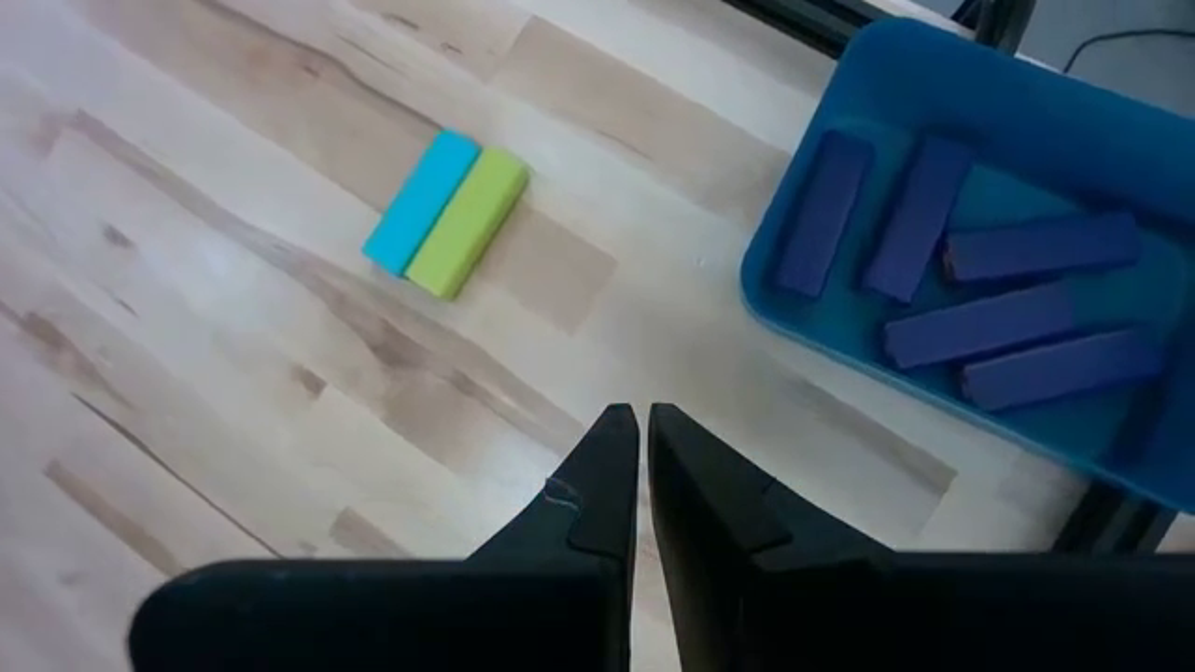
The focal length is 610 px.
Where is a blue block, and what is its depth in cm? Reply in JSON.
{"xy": [437, 176], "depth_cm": 30.0}
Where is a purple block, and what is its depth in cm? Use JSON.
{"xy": [1005, 320], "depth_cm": 25.8}
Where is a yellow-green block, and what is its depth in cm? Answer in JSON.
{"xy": [475, 213], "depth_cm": 29.6}
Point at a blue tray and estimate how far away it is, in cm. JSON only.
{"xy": [1080, 150], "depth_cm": 24.4}
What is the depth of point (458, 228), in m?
0.296
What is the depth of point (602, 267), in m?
0.300
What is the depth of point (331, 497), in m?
0.306
